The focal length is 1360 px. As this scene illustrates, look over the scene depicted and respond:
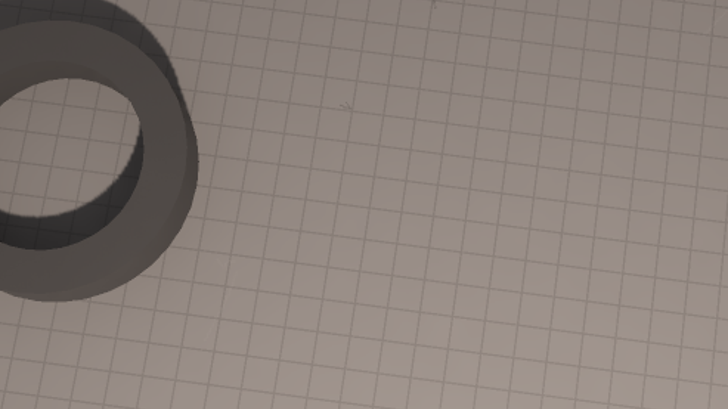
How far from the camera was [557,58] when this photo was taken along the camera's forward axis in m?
0.56

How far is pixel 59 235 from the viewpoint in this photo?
1.837 ft

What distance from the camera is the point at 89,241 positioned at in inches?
21.01

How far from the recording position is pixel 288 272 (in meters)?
0.55

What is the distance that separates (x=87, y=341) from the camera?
0.55 m

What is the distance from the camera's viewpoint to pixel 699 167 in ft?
1.79

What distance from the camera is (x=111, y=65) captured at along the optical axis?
21.56 inches
